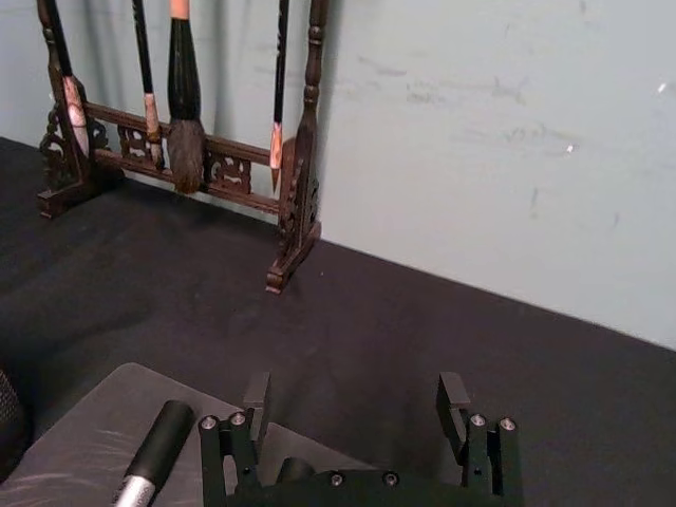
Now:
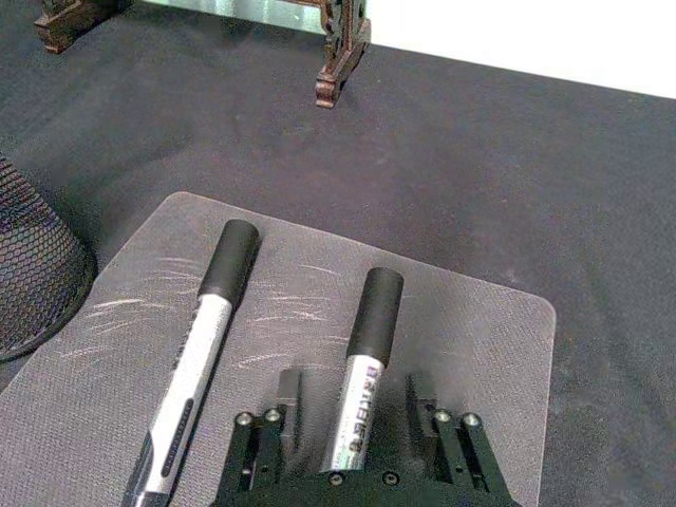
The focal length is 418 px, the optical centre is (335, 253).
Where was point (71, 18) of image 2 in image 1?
[70, 193]
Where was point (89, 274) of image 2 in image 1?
[22, 443]
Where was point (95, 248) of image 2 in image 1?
[36, 415]
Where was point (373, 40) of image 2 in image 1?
[322, 235]
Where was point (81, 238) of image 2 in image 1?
[26, 403]
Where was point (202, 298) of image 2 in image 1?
[127, 479]
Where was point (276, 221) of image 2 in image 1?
[212, 400]
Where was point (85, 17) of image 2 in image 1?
[82, 192]
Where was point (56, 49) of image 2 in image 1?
[50, 215]
